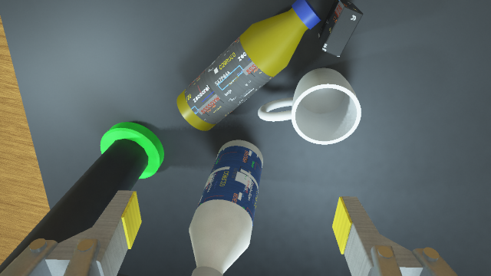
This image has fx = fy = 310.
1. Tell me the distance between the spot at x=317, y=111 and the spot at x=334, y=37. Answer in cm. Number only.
12.2
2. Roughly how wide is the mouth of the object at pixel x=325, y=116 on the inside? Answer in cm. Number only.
6.3
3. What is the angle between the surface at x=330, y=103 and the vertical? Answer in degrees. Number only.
90
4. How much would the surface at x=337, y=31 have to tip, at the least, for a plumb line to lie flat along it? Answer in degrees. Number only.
89
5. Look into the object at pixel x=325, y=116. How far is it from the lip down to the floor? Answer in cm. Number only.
5.9
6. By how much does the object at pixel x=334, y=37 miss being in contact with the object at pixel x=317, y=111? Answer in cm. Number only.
2.7
